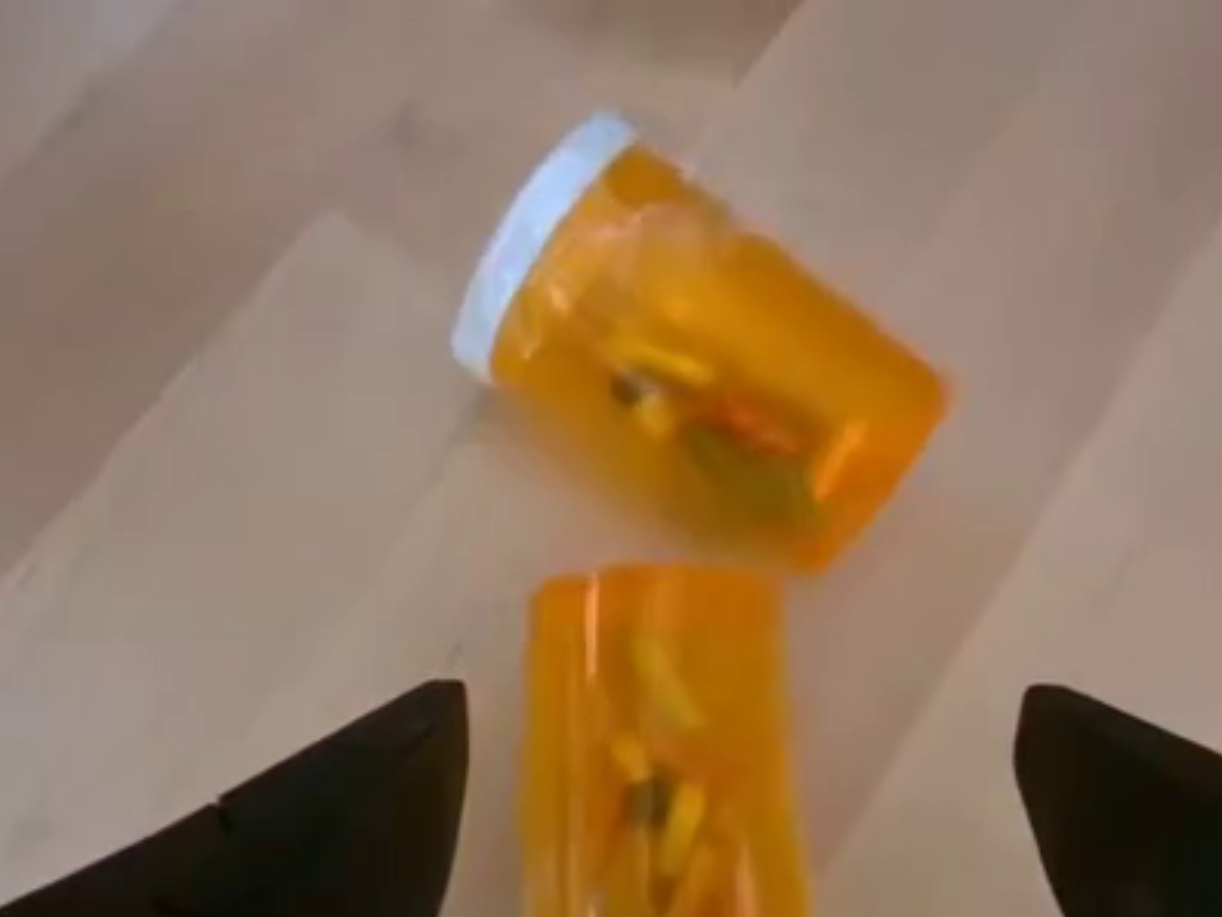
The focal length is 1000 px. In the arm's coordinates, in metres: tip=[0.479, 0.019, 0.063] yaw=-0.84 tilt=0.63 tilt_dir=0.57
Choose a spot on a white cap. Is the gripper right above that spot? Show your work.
White cap: at (597, 140)
Going straight down, the gripper lands at: (700, 762)
Offset right in the image ≈ -0.016 m
Offset up in the image ≈ 0.087 m
Image right, in the arm's axes = (cos(yaw), sin(yaw)) = (cos(-0.84), sin(-0.84)) = (0.667, -0.745)
Image up, in the arm's axes = (-sin(yaw), cos(yaw)) = (0.745, 0.667)
Move = offset right · image right + offset up · image up = -0.016 · (0.667, -0.745) + 0.087 · (0.745, 0.667) = (0.054, 0.070) m
Goal = tip + move = (0.479, 0.019) + (0.054, 0.070) = (0.533, 0.089) m
Length of the move = √(0.054² + 0.070²) = 0.088 m
Lined up (within 0.02 m)? 0.088 ≥ 0.02, so no
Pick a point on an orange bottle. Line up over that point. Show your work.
Orange bottle: at (698, 368)
Going straight down, the gripper lands at: (700, 762)
Offset right in the image ≈ 0.000 m
Offset up in the image ≈ 0.057 m
Image right, in the arm's axes = (cos(yaw), sin(yaw)) = (cos(-0.84), sin(-0.84)) = (0.667, -0.745)
Image up, in the arm's axes = (-sin(yaw), cos(yaw)) = (0.745, 0.667)
Move = offset right · image right + offset up · image up = 0.000 · (0.667, -0.745) + 0.057 · (0.745, 0.667) = (0.042, 0.038) m
Goal = tip + move = (0.479, 0.019) + (0.042, 0.038) = (0.521, 0.057) m
Length of the move = √(0.042² + 0.038²) = 0.057 m
Lined up before moving (within 0.02 m)? 0.057 ≥ 0.02, so no
